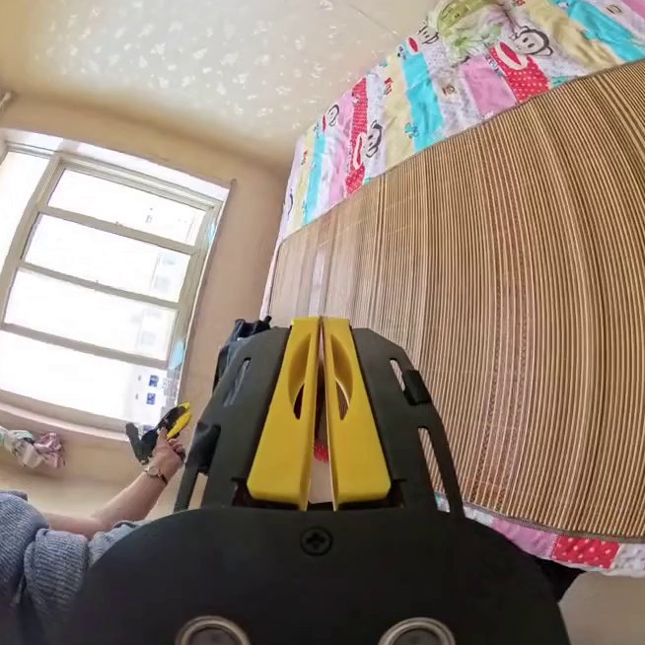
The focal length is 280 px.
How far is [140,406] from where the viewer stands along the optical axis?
1.531 m

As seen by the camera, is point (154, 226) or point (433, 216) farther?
point (154, 226)

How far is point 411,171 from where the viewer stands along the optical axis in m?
0.667

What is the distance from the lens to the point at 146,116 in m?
1.329

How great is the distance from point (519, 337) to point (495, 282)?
10.9 centimetres

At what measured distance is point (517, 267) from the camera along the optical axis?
414 millimetres

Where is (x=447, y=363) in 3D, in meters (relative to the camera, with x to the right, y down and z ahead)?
(0.240, 0.078, 0.497)

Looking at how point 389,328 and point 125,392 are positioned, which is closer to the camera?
point 389,328

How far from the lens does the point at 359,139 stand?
931mm

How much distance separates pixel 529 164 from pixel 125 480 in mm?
2392

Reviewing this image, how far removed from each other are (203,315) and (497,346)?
1.621 metres

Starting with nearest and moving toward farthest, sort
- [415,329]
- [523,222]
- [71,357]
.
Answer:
[523,222]
[415,329]
[71,357]

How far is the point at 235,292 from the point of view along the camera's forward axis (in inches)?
68.59

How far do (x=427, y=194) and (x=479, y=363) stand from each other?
0.421 metres

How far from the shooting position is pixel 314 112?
132.4cm

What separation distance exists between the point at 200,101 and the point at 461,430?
199.3 cm

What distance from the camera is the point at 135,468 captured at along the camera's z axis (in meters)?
1.420

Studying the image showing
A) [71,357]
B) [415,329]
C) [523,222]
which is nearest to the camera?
[523,222]

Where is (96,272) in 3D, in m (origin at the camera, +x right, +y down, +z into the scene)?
(-1.462, -0.330, 1.409)

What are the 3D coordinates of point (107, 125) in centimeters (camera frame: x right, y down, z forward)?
(-144.9, -134.6, 123.0)

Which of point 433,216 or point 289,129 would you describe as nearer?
point 433,216

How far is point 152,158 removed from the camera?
56.18 inches

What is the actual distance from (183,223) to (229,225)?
35.1 centimetres
